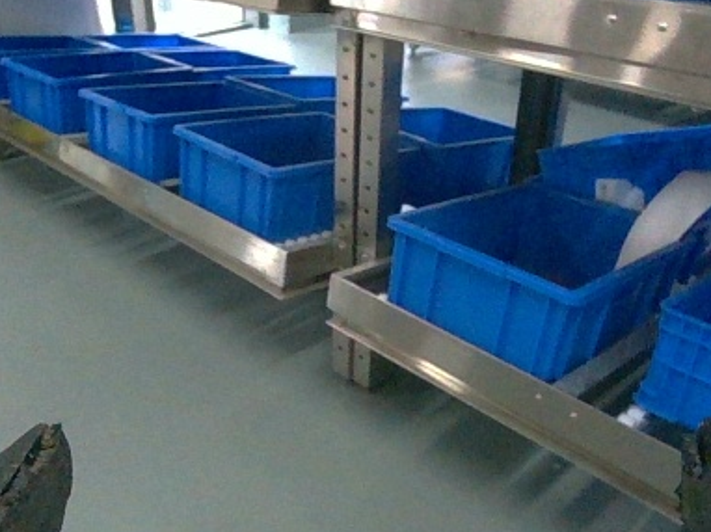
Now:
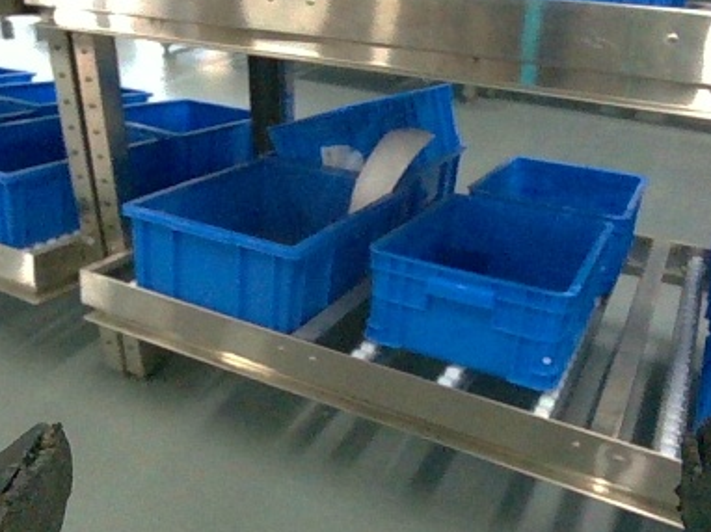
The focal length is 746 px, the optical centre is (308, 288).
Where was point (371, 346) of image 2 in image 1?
[640, 413]
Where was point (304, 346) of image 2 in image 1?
[566, 400]
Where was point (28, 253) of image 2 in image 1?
[281, 249]
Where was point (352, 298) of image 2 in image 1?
[617, 353]
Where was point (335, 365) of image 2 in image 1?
[598, 427]
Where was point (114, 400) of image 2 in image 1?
[335, 407]
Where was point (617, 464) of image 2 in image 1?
out of view
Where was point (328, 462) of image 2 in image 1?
[558, 518]
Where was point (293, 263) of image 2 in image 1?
[570, 309]
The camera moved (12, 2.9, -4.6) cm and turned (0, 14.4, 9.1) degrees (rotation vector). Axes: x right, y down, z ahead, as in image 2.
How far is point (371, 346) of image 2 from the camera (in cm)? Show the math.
Match in image 1: (640, 413)
Lens distortion: small
Without the rotation = (640, 413) rotated by (0, -14.4, -9.1) degrees = (449, 368)
Shift in x = 449 - 371 = 78 px
Pixels from centre = 449 - 308 = 141 px
Depth = (focal length * move right - pixels from centre * move ahead) / shift = (746 * 12 - 141 * (-4.6)) / 78 = (8952 - (-648.6)) / 78 = 9600.6 / 78 = 123.1 cm
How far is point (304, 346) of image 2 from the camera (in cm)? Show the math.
Match in image 1: (566, 400)
Lens distortion: small
Without the rotation = (566, 400) rotated by (0, -14.4, -9.1) degrees = (383, 368)
Shift in x = 383 - 304 = 79 px
Pixels from centre = 383 - 308 = 75 px
Depth = (focal length * move right - pixels from centre * move ahead) / shift = (746 * 12 - 75 * (-4.6)) / 79 = (8952 - (-345)) / 79 = 9297 / 79 = 117.7 cm
